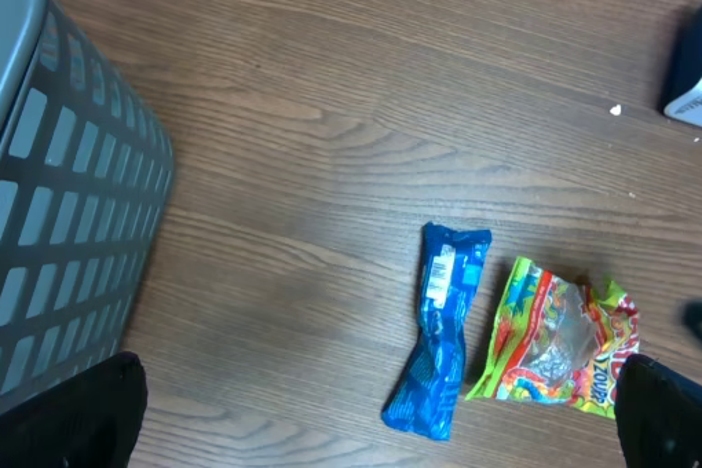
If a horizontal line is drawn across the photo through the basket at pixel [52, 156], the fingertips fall below it.
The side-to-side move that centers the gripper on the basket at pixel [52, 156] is 0.146 m to the left.
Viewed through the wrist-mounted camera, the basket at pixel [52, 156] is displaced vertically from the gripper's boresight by 0.010 m up.
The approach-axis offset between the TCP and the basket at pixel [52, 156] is 0.123 m.
